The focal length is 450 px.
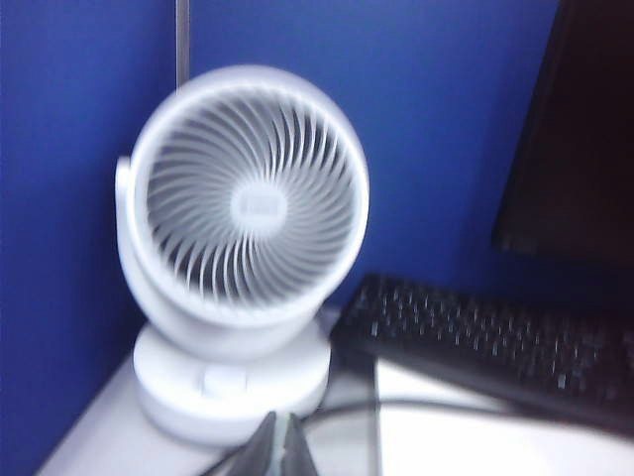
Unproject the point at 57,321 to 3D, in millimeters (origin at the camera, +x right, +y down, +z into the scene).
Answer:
(-211, 65, 356)

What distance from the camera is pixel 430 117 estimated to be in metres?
0.522

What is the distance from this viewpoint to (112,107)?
1.308ft

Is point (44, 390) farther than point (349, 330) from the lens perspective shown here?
No

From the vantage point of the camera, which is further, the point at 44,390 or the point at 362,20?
the point at 362,20

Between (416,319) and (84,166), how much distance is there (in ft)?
1.170

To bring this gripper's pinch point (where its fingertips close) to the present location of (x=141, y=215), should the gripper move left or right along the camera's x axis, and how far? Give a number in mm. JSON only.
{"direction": "left", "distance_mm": 120}

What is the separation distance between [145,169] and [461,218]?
1.273 feet

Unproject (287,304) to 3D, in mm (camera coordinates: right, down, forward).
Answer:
(-30, 53, 359)

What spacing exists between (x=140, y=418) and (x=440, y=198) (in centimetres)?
40.2

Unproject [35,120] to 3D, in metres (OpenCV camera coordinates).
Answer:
(-0.196, -0.080, 0.305)

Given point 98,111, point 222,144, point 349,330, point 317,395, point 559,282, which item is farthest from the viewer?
point 559,282

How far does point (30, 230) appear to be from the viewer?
31.3cm

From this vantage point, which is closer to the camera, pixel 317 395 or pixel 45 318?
pixel 45 318

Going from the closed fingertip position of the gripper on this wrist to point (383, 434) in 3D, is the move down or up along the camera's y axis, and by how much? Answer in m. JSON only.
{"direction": "down", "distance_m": 0.125}

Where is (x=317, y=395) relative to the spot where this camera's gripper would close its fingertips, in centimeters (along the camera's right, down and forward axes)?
(0.2, 10.8, 32.8)

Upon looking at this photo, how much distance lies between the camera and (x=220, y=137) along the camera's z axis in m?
0.335

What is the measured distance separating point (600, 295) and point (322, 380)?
1.266 ft

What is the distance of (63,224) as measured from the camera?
0.350 meters

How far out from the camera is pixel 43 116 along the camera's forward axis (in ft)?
1.022

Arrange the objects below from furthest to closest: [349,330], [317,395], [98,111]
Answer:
[349,330], [317,395], [98,111]

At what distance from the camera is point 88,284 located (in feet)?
1.293

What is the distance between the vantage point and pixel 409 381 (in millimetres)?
441

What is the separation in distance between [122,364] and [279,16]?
0.416m

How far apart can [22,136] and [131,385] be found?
25.1 cm

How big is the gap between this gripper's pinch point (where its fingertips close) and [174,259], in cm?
26.3

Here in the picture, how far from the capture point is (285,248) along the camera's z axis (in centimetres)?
36.6
